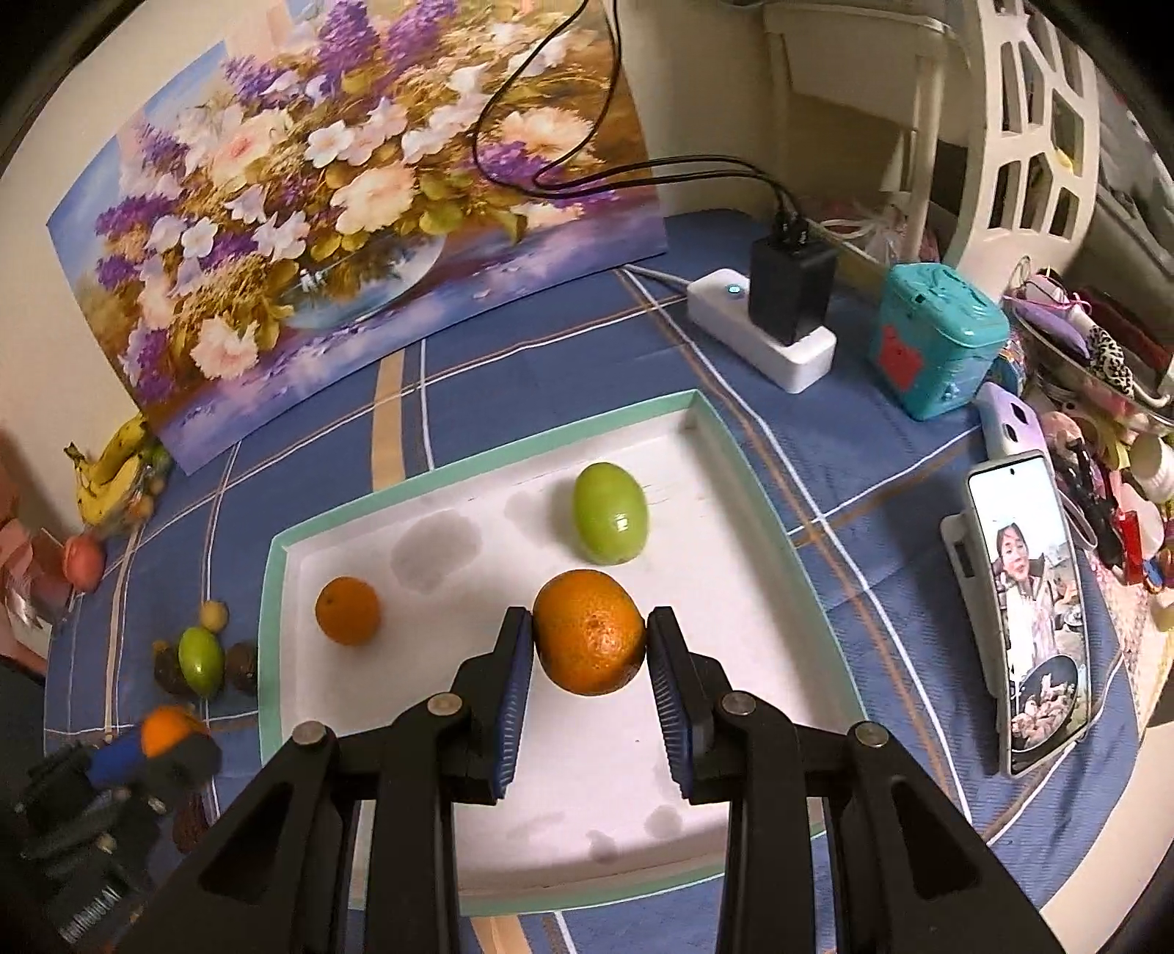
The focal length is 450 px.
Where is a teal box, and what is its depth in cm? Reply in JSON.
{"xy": [939, 336], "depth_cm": 18.5}
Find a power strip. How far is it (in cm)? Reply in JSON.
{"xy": [719, 296], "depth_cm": 29.1}
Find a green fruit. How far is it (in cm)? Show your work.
Location: (609, 501)
Endpoints: (605, 462), (616, 563)
Span in the image = √((616 − 605)² + (563 − 462)²) = 102 px
Physical span ≈ 4.8 cm
Distance = focal length × physical span ÷ span in the image = 450 × 4.8 ÷ 102 = 21.2 cm
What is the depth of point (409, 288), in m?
0.341
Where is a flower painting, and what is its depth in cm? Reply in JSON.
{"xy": [295, 213], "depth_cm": 26.1}
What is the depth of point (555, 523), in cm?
24.7
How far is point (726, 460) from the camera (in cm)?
23.2
